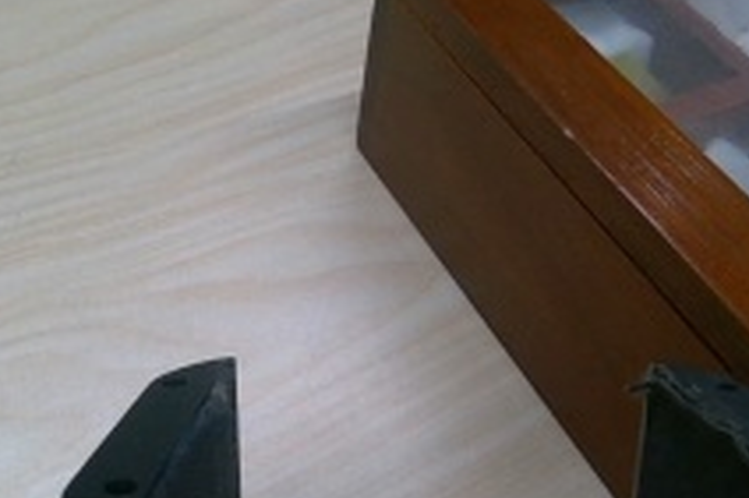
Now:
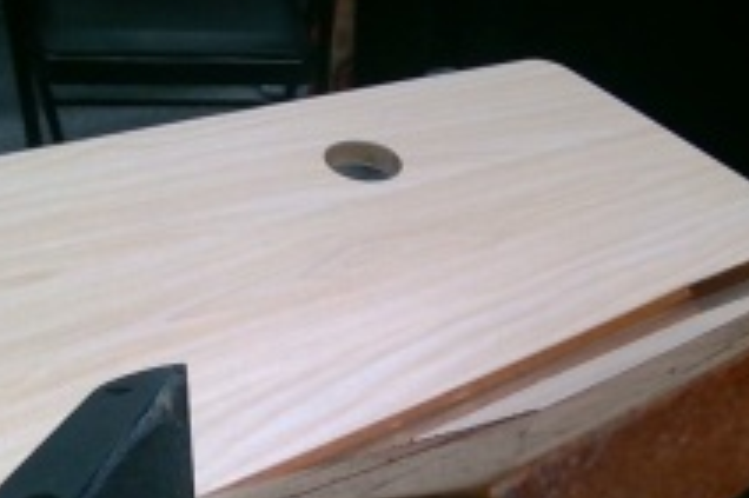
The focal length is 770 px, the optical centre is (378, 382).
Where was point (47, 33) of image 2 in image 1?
out of view
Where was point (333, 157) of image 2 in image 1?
out of view
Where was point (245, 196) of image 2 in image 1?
out of view
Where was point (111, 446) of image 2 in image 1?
on the gripper
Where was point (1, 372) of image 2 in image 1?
out of view
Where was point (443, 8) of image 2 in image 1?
out of view
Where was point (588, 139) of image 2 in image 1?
out of view
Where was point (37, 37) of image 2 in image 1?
out of view
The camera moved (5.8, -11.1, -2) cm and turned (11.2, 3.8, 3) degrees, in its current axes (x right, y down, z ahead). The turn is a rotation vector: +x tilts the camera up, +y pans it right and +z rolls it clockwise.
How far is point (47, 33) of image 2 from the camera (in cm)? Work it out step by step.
Match in image 1: out of view, so can't triangulate
Depth ≈ 100.2 cm
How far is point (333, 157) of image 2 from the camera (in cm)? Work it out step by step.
Match in image 1: out of view, so can't triangulate
Depth ≈ 48.5 cm
